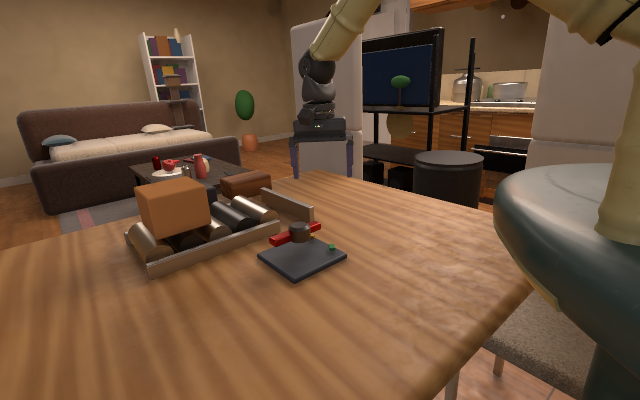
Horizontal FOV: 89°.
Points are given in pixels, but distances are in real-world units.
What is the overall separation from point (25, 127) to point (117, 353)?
4.791 m

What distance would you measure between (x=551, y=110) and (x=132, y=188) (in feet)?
12.759

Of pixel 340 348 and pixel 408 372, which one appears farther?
pixel 340 348

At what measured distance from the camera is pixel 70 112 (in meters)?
4.149

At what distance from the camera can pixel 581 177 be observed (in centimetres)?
42.3

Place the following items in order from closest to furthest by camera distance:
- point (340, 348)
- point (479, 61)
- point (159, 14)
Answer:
point (340, 348) → point (479, 61) → point (159, 14)

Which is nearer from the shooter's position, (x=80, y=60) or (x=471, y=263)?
(x=471, y=263)

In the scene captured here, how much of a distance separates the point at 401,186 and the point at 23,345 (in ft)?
8.477

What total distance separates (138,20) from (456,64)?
15.713 ft

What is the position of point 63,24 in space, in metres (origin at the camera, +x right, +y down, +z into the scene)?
(-3.577, -2.447, 4.586)

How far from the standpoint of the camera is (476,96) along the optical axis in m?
3.321

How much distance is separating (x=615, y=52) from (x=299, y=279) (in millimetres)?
959

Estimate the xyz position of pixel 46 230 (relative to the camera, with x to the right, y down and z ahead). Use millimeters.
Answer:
(-2482, 277, 2985)

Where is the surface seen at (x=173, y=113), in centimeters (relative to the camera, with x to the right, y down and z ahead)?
(-218.1, -128.8, 489.6)

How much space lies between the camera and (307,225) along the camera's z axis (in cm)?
71.5

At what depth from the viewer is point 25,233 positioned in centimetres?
294.4

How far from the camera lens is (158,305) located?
2.006 feet

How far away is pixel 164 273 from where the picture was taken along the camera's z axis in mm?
705

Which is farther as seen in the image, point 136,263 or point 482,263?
point 136,263

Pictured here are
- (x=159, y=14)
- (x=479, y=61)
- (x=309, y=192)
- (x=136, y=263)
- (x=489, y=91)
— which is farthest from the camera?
(x=159, y=14)

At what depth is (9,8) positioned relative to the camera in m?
4.224

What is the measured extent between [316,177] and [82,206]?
320.8 centimetres

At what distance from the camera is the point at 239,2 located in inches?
237.95
